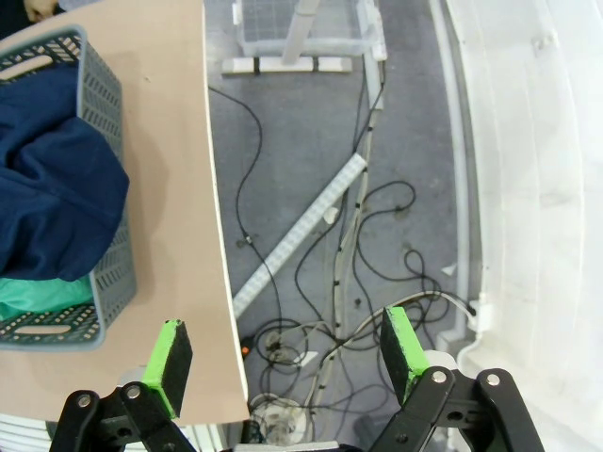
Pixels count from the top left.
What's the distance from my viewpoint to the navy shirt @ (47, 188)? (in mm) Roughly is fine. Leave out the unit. 202
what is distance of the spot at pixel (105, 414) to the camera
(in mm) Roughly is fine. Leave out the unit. 80
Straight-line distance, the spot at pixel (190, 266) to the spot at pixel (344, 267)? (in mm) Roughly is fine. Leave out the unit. 1015
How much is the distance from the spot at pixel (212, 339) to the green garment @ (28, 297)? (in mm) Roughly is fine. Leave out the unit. 224
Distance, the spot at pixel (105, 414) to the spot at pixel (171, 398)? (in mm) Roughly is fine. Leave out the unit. 24
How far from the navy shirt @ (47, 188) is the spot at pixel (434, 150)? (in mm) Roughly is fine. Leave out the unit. 1425
